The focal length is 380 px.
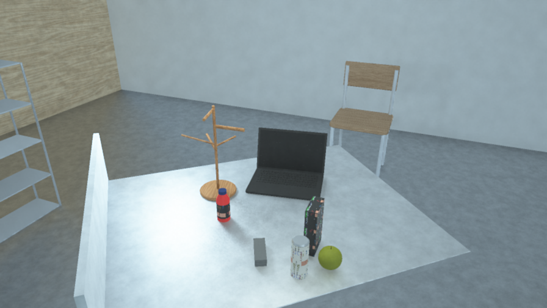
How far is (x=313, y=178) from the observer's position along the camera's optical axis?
5.566ft

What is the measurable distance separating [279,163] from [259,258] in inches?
24.42

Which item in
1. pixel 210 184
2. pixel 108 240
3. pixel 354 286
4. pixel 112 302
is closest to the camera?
pixel 112 302

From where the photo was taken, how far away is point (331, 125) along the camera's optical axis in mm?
2892

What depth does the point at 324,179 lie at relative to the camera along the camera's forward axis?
5.616ft

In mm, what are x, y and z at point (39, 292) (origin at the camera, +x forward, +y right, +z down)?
(1968, -1209, 714)

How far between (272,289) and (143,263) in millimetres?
428

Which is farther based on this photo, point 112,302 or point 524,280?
point 524,280

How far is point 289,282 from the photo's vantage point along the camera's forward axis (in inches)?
45.32

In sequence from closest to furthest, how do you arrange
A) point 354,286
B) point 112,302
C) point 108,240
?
point 112,302, point 354,286, point 108,240

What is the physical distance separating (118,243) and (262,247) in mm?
496

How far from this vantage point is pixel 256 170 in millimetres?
1755

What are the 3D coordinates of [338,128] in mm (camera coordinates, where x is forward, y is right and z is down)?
(2880, 491, -191)

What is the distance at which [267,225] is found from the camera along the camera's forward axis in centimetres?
140.4

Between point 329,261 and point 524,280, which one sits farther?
point 524,280

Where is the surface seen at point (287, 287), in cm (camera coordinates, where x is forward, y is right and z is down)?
(113.4, 4.3, 39.7)

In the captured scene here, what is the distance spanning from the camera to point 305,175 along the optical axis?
1.72 metres

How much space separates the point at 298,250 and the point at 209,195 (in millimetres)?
570

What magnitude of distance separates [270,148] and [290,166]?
12.5 centimetres

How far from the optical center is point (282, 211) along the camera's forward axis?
1.48 metres

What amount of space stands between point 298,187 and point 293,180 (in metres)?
0.06

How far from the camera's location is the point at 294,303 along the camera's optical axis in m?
1.08
